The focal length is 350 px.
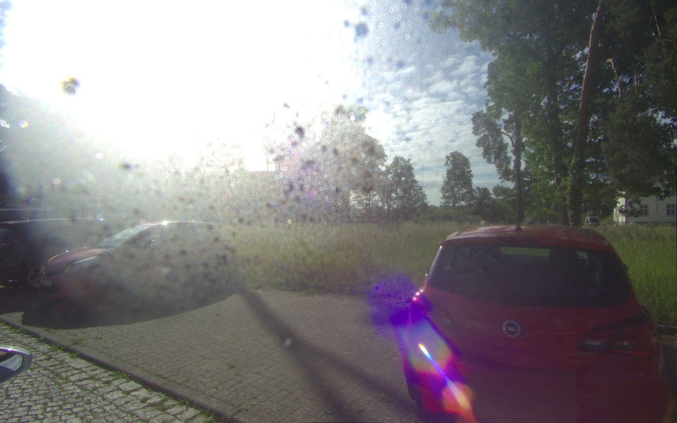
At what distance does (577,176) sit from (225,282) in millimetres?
21140

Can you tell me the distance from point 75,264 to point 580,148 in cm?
2395

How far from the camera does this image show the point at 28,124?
36.3 meters

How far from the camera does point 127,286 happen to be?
6.71 m

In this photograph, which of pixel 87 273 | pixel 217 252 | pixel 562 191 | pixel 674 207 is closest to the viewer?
pixel 87 273

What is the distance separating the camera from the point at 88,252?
21.4 feet

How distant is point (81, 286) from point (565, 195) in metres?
27.8

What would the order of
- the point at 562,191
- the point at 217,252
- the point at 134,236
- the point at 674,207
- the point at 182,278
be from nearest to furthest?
the point at 134,236 → the point at 182,278 → the point at 217,252 → the point at 562,191 → the point at 674,207

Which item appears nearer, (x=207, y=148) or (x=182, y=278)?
(x=182, y=278)

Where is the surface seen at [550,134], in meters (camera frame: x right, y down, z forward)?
(15.89, -6.02, 25.99)

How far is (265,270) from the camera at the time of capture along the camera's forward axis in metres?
8.86

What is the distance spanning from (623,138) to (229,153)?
66876 mm

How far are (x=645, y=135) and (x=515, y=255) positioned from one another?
1837cm

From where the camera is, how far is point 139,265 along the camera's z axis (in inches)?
272

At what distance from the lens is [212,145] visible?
251ft

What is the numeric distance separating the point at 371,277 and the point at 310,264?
1.60 metres

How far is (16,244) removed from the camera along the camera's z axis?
7234 mm

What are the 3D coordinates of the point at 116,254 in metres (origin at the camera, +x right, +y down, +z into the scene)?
(-4.24, 0.67, 6.59)

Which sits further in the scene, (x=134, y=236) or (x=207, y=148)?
(x=207, y=148)

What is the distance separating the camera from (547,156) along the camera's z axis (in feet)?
78.7

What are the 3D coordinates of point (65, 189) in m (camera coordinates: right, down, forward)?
(-33.86, -3.38, 42.85)

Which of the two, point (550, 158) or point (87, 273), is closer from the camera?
point (87, 273)

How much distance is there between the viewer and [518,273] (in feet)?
14.0
